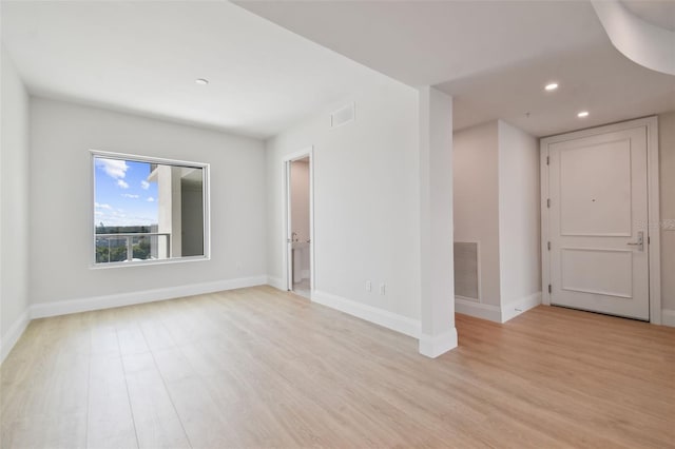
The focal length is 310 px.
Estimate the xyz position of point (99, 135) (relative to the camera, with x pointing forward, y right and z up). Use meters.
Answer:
(4.38, -3.40, 1.27)

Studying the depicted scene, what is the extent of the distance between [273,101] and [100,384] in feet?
11.4

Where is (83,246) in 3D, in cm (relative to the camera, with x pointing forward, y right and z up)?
(426, -353, -30)

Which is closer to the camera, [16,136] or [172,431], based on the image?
[172,431]

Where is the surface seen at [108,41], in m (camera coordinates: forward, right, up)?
(2.72, -2.04, 1.63)

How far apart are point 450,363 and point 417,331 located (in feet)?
1.95

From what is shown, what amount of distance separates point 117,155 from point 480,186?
517cm

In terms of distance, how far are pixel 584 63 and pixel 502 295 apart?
252 centimetres

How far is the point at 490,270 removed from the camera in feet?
12.5

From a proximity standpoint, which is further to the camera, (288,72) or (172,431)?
(288,72)

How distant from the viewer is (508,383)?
2.32 m

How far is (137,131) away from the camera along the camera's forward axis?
4668 millimetres

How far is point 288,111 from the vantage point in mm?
4438

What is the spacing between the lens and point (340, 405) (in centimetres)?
206

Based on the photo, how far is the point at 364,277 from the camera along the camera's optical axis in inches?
152

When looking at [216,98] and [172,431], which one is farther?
[216,98]

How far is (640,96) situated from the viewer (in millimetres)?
3080

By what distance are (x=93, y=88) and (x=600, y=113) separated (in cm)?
601

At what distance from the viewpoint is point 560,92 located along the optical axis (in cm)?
296

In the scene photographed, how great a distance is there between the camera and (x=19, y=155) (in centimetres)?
341

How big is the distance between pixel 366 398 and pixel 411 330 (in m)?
1.30

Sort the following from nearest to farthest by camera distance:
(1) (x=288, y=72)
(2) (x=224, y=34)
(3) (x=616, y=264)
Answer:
(2) (x=224, y=34)
(1) (x=288, y=72)
(3) (x=616, y=264)

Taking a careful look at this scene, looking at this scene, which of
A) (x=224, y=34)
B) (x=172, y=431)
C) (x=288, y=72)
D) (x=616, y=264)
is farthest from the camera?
(x=616, y=264)
